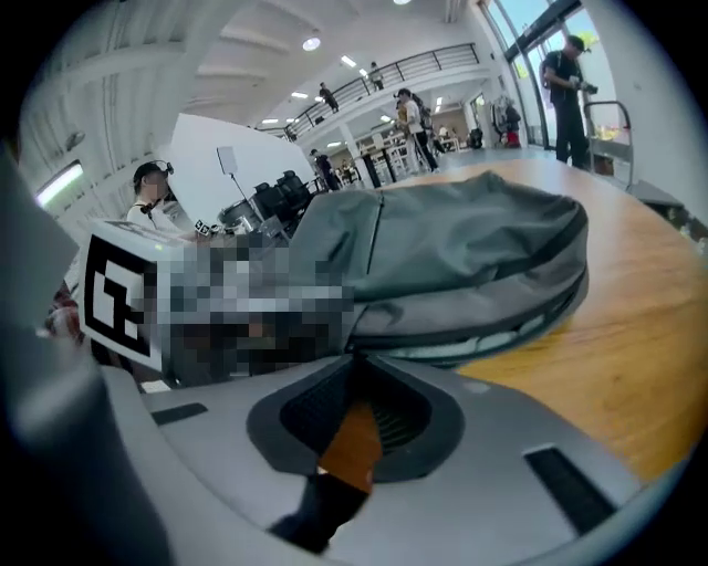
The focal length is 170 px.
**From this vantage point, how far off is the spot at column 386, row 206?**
Roughly 10.8 inches from the viewpoint.

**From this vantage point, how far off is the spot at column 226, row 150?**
Roughly 65.7 inches from the viewpoint.

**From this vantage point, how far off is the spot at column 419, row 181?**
Roughly 26.8 inches from the viewpoint.

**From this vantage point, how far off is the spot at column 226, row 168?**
Roughly 68.9 inches from the viewpoint.

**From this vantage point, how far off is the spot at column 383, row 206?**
Roughly 10.9 inches from the viewpoint.

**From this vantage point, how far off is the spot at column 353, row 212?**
Roughly 11.0 inches from the viewpoint.

